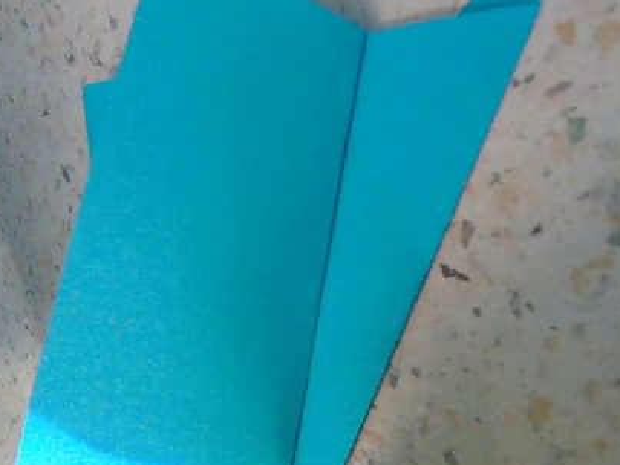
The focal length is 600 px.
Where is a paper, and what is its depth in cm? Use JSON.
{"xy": [283, 152], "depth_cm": 8.0}
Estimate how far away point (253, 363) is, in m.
0.092
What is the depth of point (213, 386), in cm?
9.3
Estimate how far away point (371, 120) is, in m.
0.077
